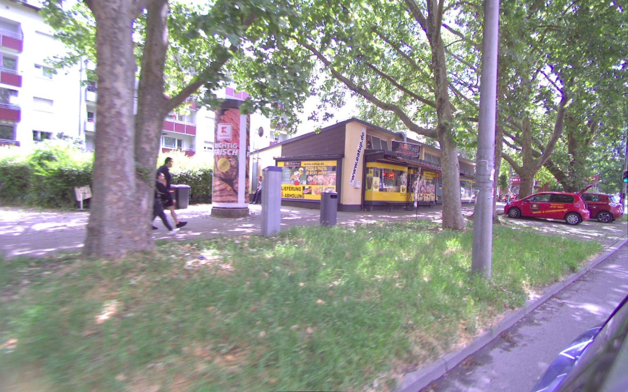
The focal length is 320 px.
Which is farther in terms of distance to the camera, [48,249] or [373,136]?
[373,136]

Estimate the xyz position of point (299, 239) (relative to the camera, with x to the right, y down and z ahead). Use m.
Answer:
(-0.22, 0.98, 6.90)

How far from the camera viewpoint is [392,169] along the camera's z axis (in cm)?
1900

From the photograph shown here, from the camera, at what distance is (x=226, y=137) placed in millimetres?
11936

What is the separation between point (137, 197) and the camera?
15.0ft

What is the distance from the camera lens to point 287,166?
17993mm

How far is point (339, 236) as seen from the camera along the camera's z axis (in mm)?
6637

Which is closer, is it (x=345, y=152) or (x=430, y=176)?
(x=345, y=152)

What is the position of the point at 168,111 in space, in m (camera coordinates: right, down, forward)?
(-2.31, -1.27, 5.32)

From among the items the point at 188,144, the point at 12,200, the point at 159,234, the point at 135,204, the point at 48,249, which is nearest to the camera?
the point at 135,204

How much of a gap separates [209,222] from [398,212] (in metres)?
8.87

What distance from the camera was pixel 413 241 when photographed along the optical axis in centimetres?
690

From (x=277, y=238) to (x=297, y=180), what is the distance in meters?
10.2

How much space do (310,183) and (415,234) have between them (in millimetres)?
9278

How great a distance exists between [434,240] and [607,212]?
16.9 metres

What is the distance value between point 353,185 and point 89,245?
12625 mm

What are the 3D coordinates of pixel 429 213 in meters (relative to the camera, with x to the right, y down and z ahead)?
(5.76, 0.96, 15.61)

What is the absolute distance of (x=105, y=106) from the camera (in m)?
4.30

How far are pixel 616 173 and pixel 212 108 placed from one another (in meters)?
59.3

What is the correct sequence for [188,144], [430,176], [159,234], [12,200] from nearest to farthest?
1. [159,234]
2. [12,200]
3. [430,176]
4. [188,144]

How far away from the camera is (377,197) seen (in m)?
16.5

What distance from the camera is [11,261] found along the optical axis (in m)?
4.41

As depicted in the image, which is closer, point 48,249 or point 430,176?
point 48,249
